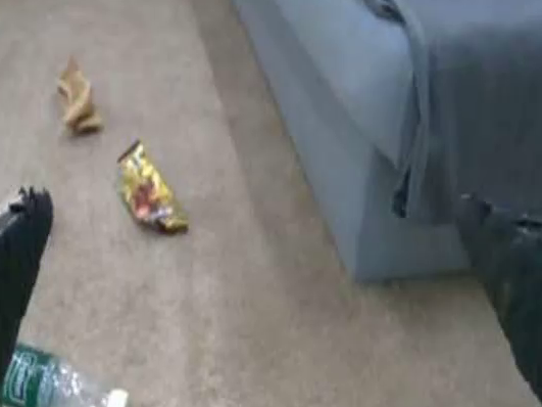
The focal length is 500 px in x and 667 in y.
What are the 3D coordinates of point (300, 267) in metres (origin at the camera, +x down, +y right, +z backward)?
(0.073, 0.043, -0.762)

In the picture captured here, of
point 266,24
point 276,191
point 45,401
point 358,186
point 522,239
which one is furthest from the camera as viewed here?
point 266,24

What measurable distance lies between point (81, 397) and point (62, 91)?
0.617 meters

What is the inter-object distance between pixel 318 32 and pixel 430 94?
233mm

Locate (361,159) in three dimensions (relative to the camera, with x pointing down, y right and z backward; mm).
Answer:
(-43, 115, -659)

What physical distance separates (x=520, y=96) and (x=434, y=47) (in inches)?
4.43

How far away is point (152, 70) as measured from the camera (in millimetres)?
1186

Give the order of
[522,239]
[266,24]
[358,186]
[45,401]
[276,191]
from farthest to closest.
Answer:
[266,24] → [276,191] → [358,186] → [45,401] → [522,239]

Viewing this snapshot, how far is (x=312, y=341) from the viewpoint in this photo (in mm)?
668

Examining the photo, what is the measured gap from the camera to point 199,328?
0.667 meters

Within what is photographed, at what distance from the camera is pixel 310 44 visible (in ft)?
2.510

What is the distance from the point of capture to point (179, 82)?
1151mm

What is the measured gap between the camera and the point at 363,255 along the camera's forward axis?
0.713 metres

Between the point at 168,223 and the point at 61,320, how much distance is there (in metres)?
0.202

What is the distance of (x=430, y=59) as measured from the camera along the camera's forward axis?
1.746 feet

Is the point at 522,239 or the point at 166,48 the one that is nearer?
the point at 522,239

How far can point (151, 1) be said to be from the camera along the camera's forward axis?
1494 mm

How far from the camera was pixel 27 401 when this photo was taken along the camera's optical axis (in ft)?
1.711

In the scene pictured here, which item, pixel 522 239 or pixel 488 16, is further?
pixel 488 16

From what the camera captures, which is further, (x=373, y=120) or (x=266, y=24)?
(x=266, y=24)

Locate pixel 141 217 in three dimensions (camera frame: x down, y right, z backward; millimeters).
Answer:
(17, -211, -793)

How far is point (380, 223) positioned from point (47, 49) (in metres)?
0.969

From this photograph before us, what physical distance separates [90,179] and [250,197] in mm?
293
